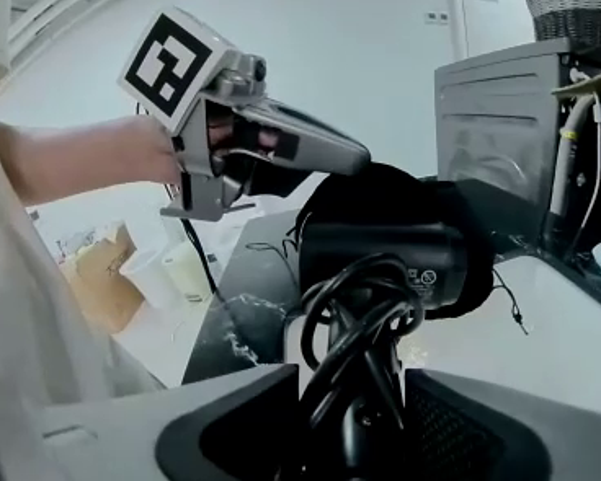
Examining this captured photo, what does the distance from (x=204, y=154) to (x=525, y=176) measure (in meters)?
0.626

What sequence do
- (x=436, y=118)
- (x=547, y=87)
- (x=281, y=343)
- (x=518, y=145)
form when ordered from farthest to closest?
1. (x=436, y=118)
2. (x=518, y=145)
3. (x=547, y=87)
4. (x=281, y=343)

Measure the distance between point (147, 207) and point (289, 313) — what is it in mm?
2031

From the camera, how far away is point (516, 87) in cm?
36.2

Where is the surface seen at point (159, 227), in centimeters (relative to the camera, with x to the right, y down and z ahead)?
(-112.8, -10.5, 191.8)

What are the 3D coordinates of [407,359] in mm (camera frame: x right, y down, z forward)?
(110, 129, 231)

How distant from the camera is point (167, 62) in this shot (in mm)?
136

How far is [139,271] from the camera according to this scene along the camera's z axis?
1713 mm

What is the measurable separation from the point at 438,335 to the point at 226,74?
12.20 inches

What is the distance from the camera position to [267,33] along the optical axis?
161.6 centimetres

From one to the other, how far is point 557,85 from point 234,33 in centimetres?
212.8

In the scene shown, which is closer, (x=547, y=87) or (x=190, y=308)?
(x=547, y=87)

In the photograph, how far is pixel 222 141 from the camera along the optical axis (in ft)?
0.593

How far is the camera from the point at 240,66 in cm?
17.6

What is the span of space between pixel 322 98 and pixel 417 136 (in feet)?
2.918

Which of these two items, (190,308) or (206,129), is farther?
(190,308)

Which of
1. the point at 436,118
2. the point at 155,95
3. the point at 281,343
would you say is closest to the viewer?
the point at 155,95

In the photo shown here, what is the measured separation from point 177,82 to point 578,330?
16.69 inches

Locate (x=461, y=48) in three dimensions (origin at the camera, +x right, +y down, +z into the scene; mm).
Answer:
(1313, -1729, 1550)

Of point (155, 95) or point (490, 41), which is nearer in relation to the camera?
point (155, 95)

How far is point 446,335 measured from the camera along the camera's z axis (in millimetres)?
230

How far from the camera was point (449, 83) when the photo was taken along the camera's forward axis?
2.000 feet

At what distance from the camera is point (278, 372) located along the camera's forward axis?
90mm
